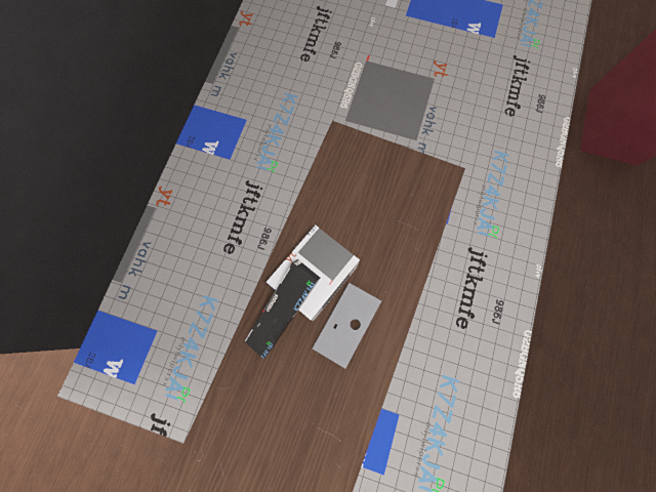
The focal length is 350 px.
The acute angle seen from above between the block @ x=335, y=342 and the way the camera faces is 33 degrees.
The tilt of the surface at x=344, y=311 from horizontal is 0 degrees.
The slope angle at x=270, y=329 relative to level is 40 degrees.
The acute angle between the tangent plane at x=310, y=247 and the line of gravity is 90 degrees.
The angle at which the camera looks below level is 76 degrees.
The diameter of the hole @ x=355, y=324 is 1.6 cm.
